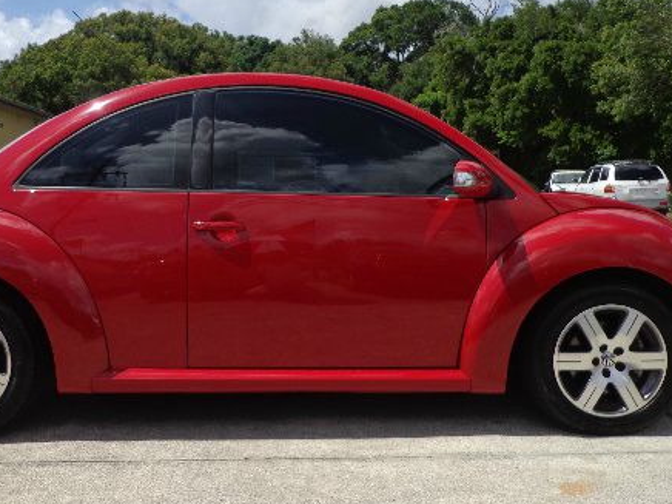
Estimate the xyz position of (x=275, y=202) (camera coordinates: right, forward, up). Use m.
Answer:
(-0.28, 3.67, 0.22)

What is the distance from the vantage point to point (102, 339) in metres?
3.61

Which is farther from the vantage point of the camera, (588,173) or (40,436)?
(588,173)

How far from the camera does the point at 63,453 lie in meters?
3.53

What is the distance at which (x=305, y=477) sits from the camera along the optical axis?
10.9 ft

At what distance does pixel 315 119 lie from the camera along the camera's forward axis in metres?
3.82

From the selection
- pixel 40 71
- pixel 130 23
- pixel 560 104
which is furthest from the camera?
pixel 130 23

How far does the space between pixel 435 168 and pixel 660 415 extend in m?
1.56

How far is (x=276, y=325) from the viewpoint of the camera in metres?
3.66

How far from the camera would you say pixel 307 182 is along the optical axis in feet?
12.2

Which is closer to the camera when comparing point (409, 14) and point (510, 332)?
point (510, 332)

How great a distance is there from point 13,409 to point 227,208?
1.34 meters

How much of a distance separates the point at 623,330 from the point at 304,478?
1.62 meters

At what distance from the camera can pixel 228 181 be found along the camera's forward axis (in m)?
3.70

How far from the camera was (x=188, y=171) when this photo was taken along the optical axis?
3.69m

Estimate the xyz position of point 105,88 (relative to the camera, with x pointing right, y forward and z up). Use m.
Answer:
(-13.76, 47.55, 9.76)

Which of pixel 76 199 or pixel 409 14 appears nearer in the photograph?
pixel 76 199

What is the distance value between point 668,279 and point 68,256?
8.93 ft

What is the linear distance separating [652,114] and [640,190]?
9.41 m

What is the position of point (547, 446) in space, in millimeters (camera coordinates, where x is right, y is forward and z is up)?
(950, 3742, -872)

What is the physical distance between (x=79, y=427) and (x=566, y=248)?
2.45m

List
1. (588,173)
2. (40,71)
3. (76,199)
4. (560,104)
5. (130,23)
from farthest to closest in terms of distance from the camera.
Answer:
(130,23) → (40,71) → (560,104) → (588,173) → (76,199)

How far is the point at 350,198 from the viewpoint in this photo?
371 cm
